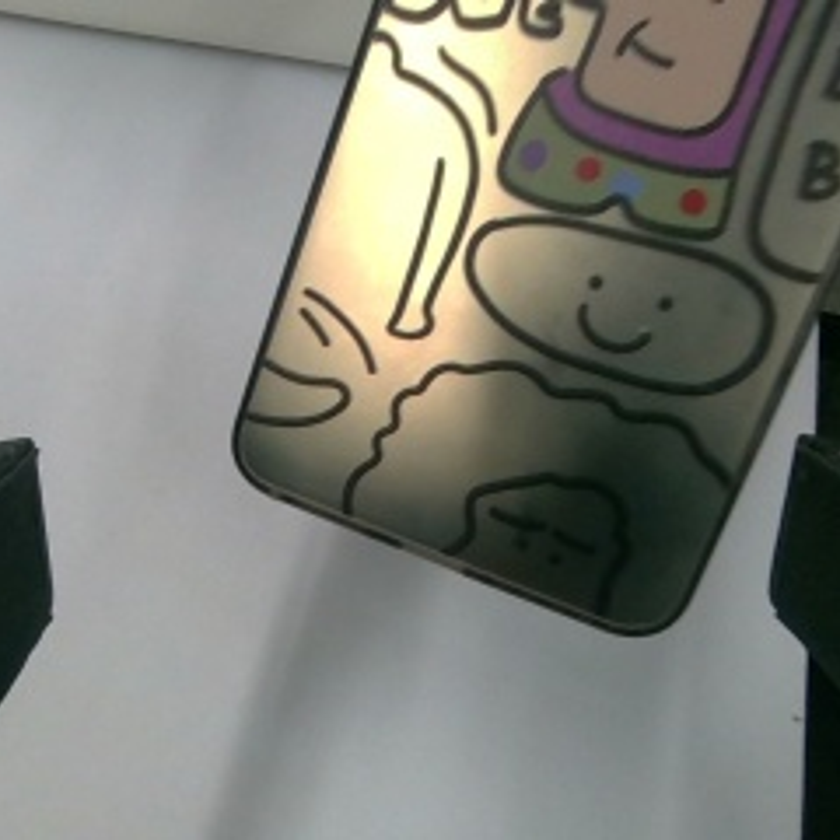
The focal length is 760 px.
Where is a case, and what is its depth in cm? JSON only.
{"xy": [533, 330], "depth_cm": 11.9}
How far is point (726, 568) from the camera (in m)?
0.181
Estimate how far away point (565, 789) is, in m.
0.161
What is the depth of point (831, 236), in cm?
10.7
